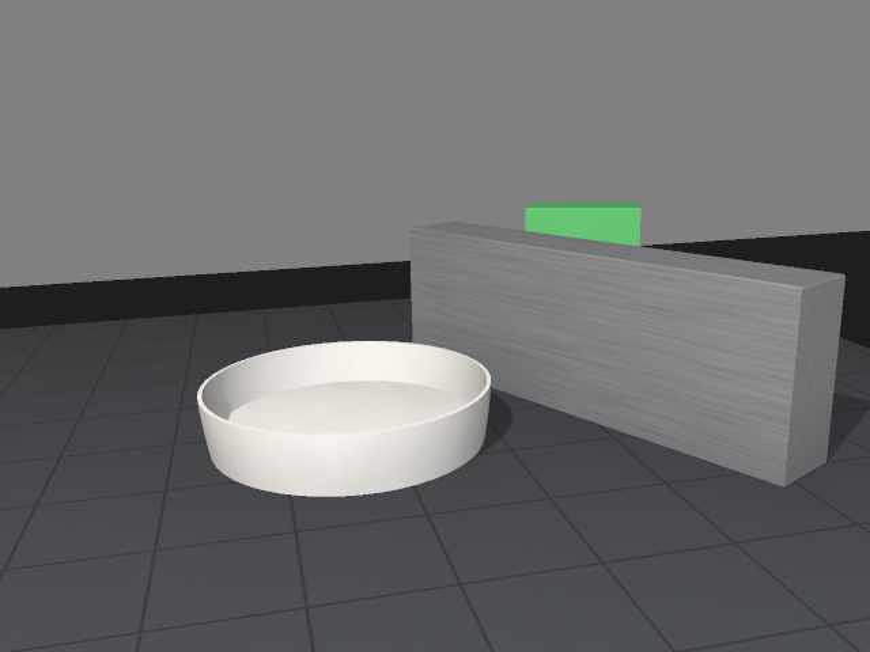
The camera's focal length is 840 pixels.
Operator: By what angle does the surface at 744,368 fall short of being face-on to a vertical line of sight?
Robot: 90°
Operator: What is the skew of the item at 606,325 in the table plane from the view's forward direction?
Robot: 40°
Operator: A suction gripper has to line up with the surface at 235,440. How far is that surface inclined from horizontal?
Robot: 85°
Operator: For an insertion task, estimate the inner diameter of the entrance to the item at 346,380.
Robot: 11.4 cm
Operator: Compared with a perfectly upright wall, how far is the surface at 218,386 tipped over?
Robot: 5°
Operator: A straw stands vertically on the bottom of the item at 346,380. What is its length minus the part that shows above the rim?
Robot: 1.9 cm
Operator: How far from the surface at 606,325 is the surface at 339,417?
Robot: 11.7 cm
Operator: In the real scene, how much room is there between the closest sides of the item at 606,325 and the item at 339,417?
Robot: 2.4 cm
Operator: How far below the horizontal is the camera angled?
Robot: 15°
